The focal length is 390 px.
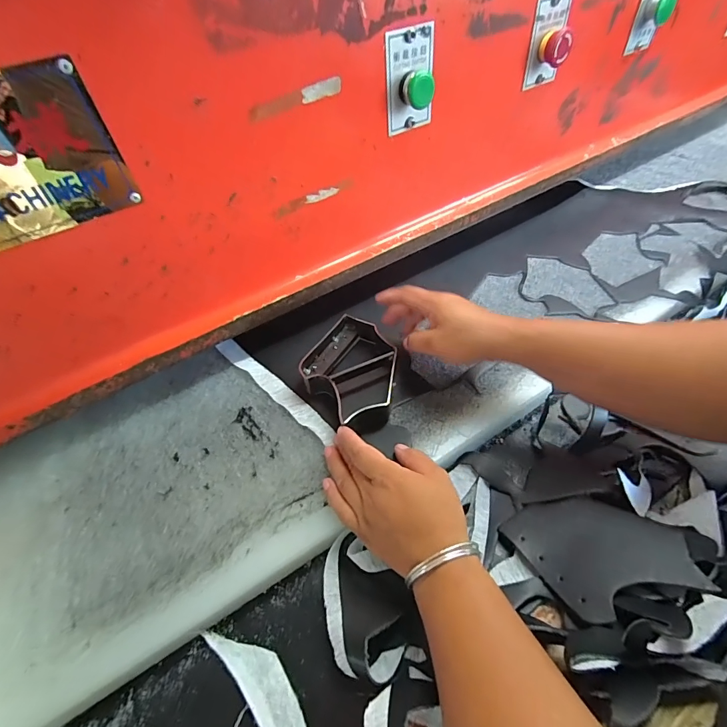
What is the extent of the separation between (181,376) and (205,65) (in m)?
0.33

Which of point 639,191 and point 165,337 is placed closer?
point 165,337

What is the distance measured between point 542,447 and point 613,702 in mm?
226

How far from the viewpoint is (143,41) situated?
0.28 meters

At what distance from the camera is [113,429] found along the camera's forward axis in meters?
0.43

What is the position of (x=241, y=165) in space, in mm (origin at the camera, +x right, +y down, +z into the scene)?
(-117, -189, 372)

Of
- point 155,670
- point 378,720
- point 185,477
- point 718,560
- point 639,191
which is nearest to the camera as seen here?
point 378,720

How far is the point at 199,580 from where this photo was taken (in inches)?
12.84

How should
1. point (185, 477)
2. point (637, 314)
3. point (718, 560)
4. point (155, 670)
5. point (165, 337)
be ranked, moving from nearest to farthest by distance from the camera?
point (718, 560) → point (155, 670) → point (185, 477) → point (165, 337) → point (637, 314)

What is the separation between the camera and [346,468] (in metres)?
0.36

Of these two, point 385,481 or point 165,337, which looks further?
point 165,337

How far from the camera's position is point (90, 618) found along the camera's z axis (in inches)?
12.39

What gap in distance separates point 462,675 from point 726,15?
3.376 ft

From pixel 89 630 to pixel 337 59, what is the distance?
0.53m

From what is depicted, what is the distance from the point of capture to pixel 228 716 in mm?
292

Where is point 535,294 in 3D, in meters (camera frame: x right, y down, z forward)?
(0.235, -0.095, 0.533)

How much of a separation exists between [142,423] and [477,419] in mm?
370

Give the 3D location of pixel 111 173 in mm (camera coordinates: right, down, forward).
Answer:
(-206, -155, 317)

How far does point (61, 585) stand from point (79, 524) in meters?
0.05

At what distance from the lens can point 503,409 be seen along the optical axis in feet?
1.37

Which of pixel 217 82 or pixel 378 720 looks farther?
pixel 217 82

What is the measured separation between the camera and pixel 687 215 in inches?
24.44

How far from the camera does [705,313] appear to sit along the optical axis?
1.620ft
